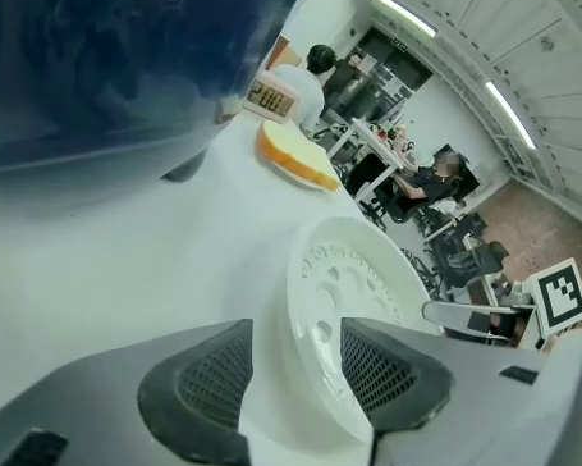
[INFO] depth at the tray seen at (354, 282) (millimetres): 214
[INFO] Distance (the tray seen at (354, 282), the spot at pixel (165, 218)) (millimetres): 199
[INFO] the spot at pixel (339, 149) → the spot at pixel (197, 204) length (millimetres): 1771
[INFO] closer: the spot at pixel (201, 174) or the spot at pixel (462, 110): spot at pixel (201, 174)
